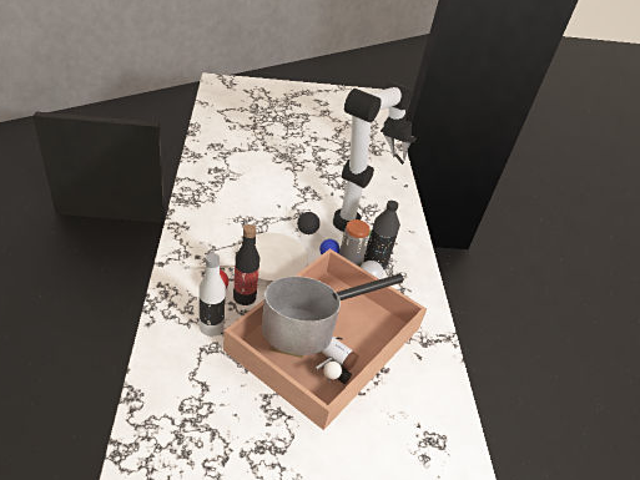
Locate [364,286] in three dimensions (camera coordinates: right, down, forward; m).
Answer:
(0.102, 0.107, 1.305)

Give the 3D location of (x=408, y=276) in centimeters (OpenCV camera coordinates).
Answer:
(24.4, 10.2, 158.9)

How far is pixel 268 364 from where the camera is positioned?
1.200 m

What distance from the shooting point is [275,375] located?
1.204 metres

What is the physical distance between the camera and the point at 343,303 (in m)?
1.469

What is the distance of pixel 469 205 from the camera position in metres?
2.883

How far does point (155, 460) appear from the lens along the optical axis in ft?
3.521

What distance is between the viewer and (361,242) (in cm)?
149.9

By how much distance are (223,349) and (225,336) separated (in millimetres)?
53

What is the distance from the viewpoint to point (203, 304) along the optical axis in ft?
4.133

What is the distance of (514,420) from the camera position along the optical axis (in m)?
2.303

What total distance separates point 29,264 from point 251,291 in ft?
5.447

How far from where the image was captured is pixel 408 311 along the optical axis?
1427 millimetres

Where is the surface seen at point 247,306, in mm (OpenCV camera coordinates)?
(-184, 169, 1417)

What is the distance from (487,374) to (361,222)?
128.0 cm

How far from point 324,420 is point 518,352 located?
167.4 centimetres

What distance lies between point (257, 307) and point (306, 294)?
0.119m
